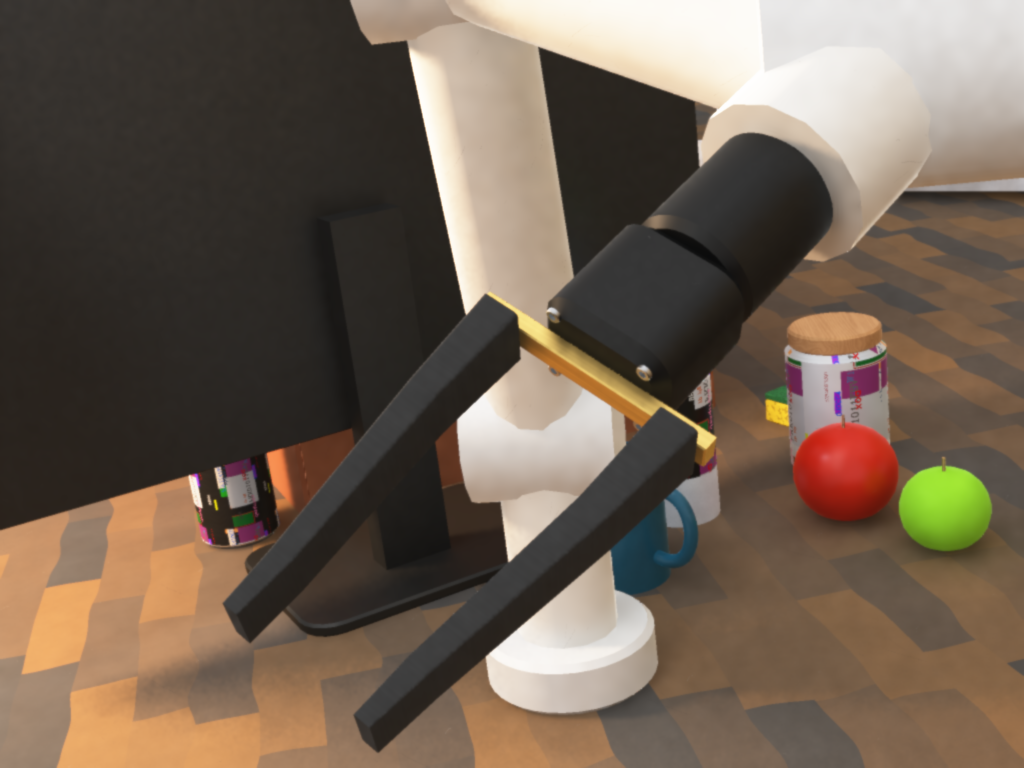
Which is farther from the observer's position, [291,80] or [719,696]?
[291,80]

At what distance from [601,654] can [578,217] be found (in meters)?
0.388

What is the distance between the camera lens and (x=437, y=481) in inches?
40.80

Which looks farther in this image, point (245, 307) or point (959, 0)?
point (245, 307)

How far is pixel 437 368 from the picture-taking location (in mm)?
404

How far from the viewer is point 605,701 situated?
0.827m

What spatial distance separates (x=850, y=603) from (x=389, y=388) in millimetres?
359

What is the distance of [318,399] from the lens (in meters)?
1.002

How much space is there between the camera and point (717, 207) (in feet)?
1.380

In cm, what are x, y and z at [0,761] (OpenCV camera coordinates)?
(-32.3, 23.8, 85.9)

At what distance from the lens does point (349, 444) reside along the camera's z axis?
115.5 centimetres

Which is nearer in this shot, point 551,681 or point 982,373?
point 551,681

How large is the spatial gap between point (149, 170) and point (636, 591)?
44.4cm

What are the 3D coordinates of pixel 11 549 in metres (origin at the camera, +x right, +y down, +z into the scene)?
(-0.437, 0.144, 1.185)

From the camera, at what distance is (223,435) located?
972mm

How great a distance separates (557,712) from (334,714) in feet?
0.478

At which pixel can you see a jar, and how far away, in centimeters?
(835, 374), 107.6 centimeters

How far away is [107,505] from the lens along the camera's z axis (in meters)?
1.258
